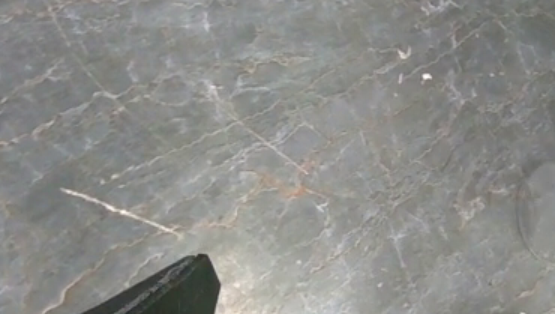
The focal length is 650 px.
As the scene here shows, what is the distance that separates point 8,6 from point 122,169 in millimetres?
101

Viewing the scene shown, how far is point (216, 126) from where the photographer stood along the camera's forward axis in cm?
40.9

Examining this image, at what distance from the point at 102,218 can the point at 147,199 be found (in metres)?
0.026

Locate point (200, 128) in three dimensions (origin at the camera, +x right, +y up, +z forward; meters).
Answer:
(-0.044, 0.017, 0.405)

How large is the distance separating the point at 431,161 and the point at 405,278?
8.8cm

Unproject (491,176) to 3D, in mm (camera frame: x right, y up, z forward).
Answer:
(167, -15, 488)

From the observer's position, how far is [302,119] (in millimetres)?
431

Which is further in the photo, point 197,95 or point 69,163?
point 197,95

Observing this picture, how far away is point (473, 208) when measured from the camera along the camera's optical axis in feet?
1.567

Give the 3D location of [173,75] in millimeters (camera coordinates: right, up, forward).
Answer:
(-59, 47, 402)

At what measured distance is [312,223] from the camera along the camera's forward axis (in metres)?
0.426

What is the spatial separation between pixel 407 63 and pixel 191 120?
0.164 m

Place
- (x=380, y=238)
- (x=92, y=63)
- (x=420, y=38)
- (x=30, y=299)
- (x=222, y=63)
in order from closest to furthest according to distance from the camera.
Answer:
(x=30, y=299) → (x=92, y=63) → (x=222, y=63) → (x=380, y=238) → (x=420, y=38)

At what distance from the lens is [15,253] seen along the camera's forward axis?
362 mm

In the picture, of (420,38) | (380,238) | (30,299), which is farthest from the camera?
(420,38)

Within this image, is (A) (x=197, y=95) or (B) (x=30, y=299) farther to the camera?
(A) (x=197, y=95)

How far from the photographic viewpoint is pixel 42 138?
37.2 centimetres

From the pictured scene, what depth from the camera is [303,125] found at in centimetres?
43.1

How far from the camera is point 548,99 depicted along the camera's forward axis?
519 millimetres

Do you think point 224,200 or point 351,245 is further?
point 351,245

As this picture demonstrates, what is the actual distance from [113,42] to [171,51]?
0.106 ft

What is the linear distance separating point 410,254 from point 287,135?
0.402ft

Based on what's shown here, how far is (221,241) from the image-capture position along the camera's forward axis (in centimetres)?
40.2
